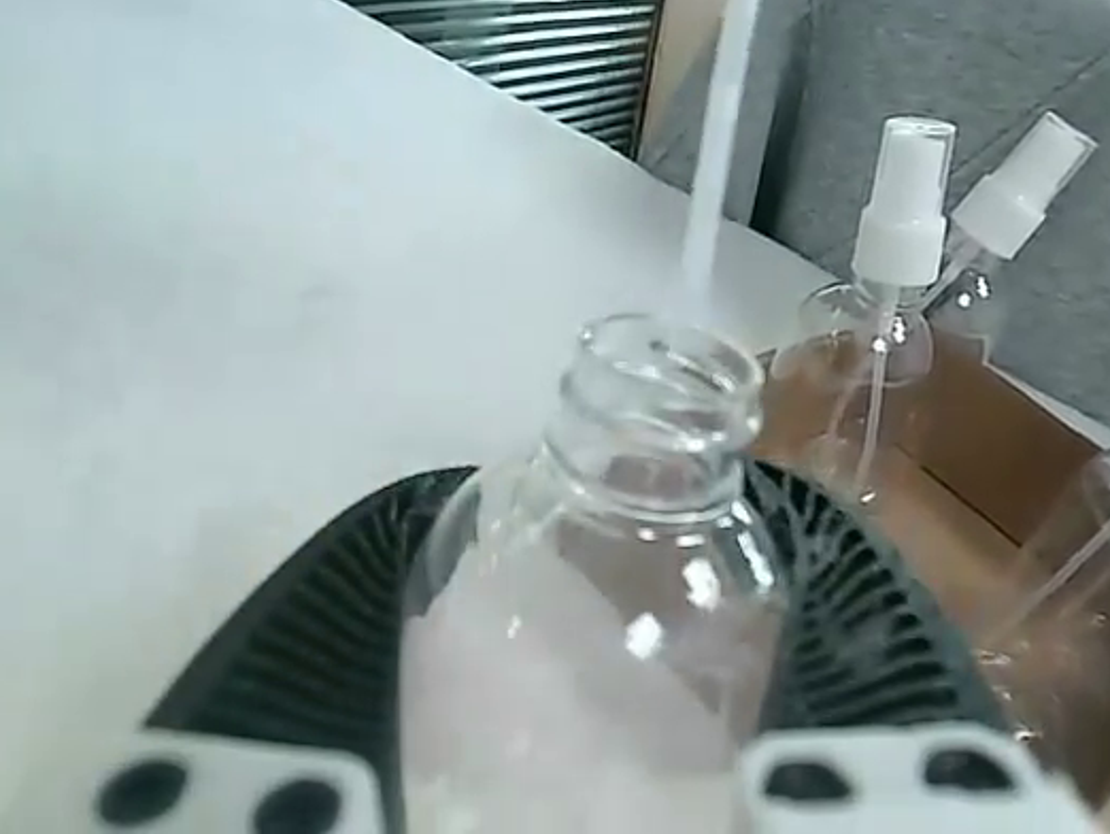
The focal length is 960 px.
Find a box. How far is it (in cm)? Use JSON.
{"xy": [977, 477], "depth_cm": 35.4}
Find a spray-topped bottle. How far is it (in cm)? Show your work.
Pixel: (1000, 215)
Edge pixels: (958, 207), (1026, 241)
Apparent size = sqrt((1026 - 958)**2 + (241 - 207)**2) = 76 px
Actual size ~ 2.1 cm
Depth = focal length * actual size / apparent size = 960 * 2.1 / 76 = 26.5 cm
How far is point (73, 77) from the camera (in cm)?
45.5
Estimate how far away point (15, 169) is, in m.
0.381
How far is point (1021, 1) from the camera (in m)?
0.394
